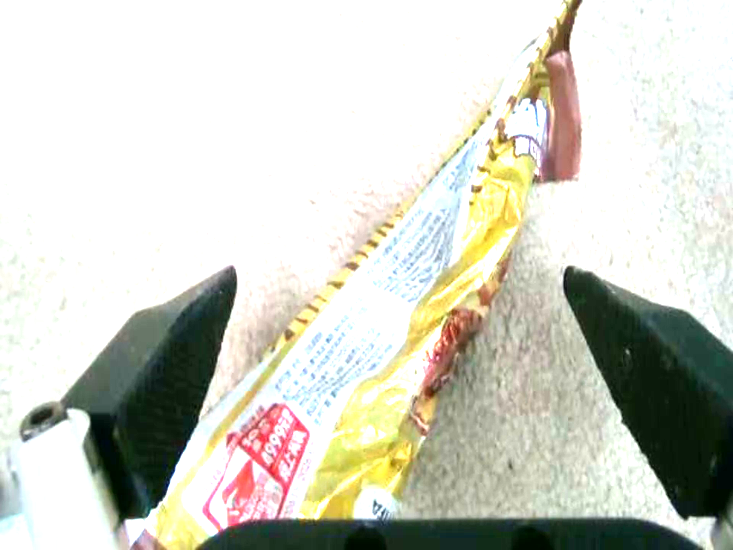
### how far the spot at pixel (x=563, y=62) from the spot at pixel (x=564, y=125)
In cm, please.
Approx. 2.0 centimetres

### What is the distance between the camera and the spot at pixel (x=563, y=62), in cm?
Approx. 15.8 centimetres

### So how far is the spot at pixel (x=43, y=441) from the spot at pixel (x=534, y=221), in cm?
Approx. 16.9 centimetres

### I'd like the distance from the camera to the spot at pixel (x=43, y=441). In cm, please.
Approx. 6.4 centimetres

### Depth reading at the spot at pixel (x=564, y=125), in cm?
Approx. 16.3 centimetres

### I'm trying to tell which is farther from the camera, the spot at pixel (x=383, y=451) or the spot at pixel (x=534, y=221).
The spot at pixel (x=534, y=221)

